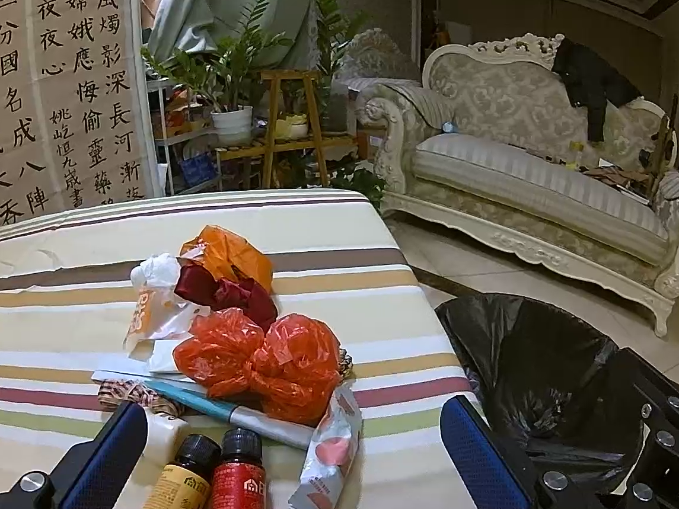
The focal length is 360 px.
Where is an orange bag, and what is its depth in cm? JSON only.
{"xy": [226, 254], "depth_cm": 25.6}
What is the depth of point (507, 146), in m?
1.424
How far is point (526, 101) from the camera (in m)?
1.465
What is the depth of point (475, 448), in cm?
8.3
